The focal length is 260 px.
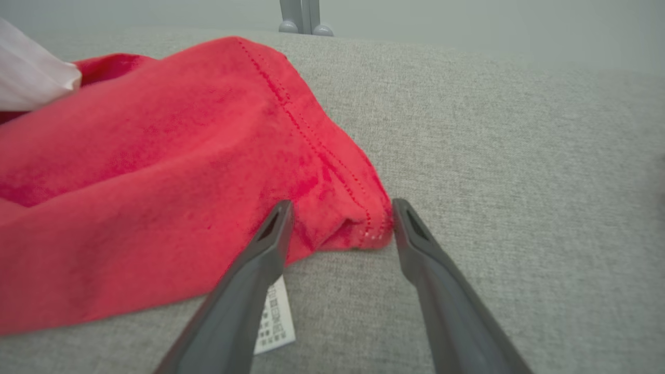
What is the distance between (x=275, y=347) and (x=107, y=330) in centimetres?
6.4

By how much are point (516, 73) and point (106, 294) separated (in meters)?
0.28

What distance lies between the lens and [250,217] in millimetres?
105

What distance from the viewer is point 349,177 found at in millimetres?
113

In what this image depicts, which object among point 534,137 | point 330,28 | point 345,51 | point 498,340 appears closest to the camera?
point 498,340

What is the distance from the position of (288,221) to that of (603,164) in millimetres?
174

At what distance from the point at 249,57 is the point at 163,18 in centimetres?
57.5

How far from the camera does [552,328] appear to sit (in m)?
0.09

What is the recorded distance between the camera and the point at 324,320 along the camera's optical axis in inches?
3.68

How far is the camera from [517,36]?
1.431 ft

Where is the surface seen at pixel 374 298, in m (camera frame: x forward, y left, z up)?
(0.098, -0.016, -0.044)

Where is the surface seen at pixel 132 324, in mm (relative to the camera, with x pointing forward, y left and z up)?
(93, 75, -53)

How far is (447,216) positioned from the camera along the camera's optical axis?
0.12 meters

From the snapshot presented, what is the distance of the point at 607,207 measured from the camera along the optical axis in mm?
121

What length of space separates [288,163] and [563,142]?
0.16 meters

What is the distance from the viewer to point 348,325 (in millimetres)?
93

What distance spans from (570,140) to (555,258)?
84 millimetres

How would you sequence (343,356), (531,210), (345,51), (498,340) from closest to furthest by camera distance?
(498,340), (343,356), (531,210), (345,51)

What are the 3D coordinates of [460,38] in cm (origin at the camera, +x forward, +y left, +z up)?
(45.6, -23.2, 26.2)

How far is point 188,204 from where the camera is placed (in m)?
0.10

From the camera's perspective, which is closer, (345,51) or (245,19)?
(345,51)

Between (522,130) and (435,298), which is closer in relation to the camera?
(435,298)

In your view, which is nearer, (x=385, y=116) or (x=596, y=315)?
(x=596, y=315)
